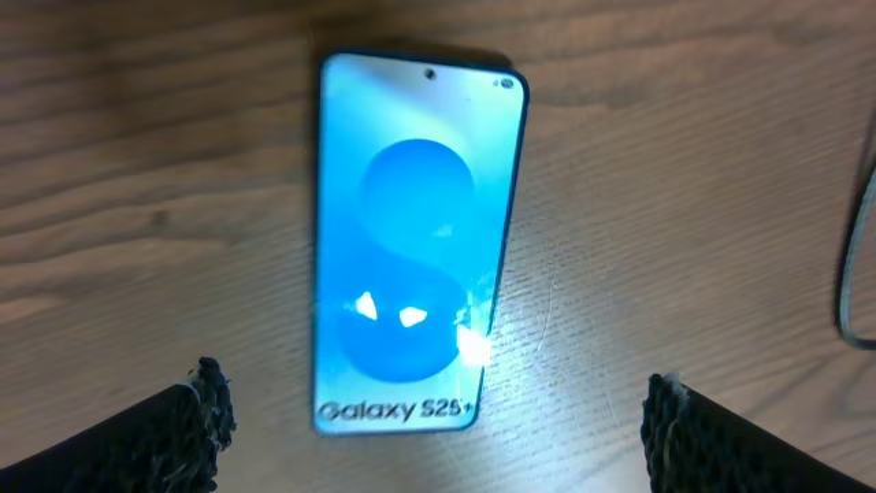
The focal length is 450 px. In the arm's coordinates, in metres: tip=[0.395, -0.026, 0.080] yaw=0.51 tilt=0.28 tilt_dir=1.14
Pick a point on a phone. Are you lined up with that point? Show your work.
Phone: pixel (418, 240)
Where the gripper would land: (391, 271)
Offset right in the image ≈ 0.010 m
Offset up in the image ≈ 0.012 m
Image right, in the arm's axes = (cos(yaw), sin(yaw)) = (cos(0.51), sin(0.51)) = (0.873, 0.488)
Image up, in the arm's axes = (-sin(yaw), cos(yaw)) = (-0.488, 0.873)
Move = offset right × image right + offset up × image up = 0.010 × (0.873, 0.488) + 0.012 × (-0.488, 0.873) = (0.003, 0.015) m
New position = tip + move = (0.395, -0.026) + (0.003, 0.015) = (0.398, -0.011) m
Length of the move = √(0.003² + 0.015²) = 0.015 m
Lined up (within 0.02 m)? 0.015 < 0.02, so yes
